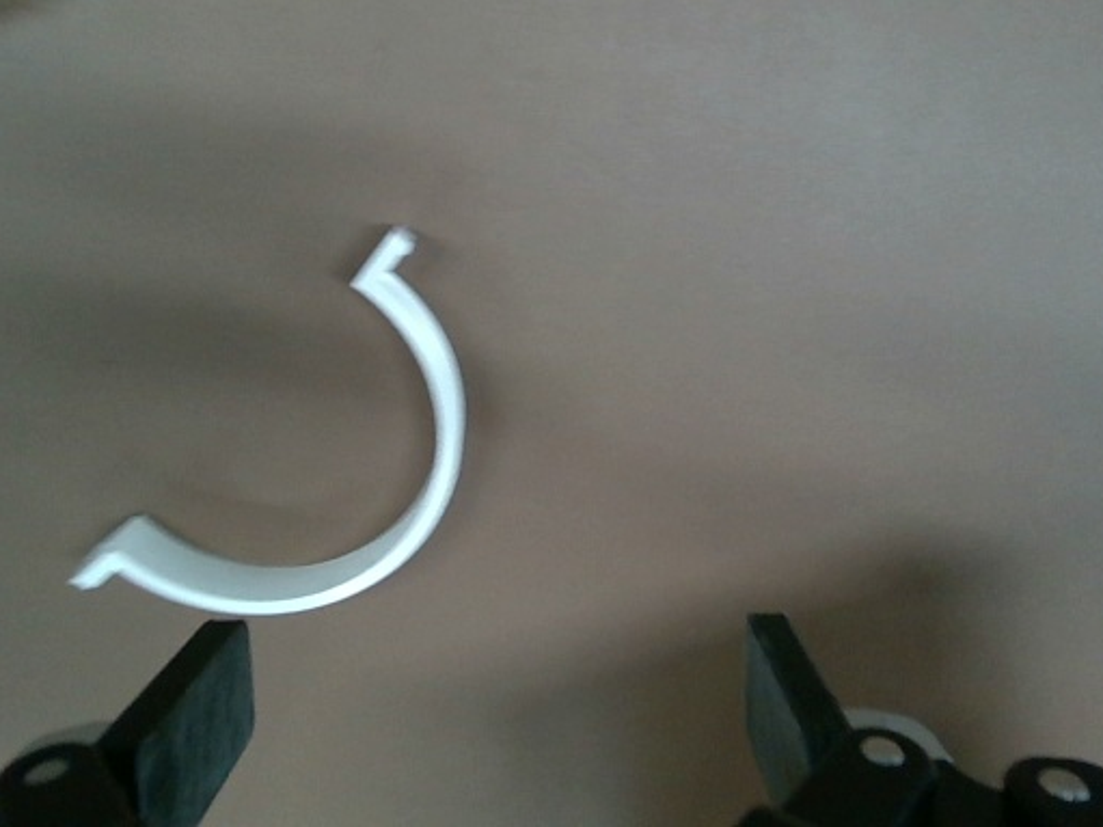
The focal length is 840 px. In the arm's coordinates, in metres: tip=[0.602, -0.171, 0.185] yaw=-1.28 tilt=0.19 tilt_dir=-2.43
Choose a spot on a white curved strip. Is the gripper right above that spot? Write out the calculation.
White curved strip: at (139, 551)
Spot straight below the gripper: (493, 354)
Error right in the image ≈ -0.147 m
Error up in the image ≈ -0.071 m
Image right, in the arm's axes = (cos(yaw), sin(yaw)) = (cos(-1.28), sin(-1.28)) = (0.287, -0.958)
Image up, in the arm's axes = (-sin(yaw), cos(yaw)) = (0.958, 0.287)
Move = error right * image right + error up * image up = -0.147 * (0.287, -0.958) + (-0.071) * (0.958, 0.287) = (-0.110, 0.120) m
Goal = tip + move = (0.602, -0.171) + (-0.110, 0.120) = (0.492, -0.051) m
Distance to move = sqrt((-0.110)^2 + 0.120^2) = 0.163 m
Lined up (within 0.02 m)? 0.163 >= 0.02, so no
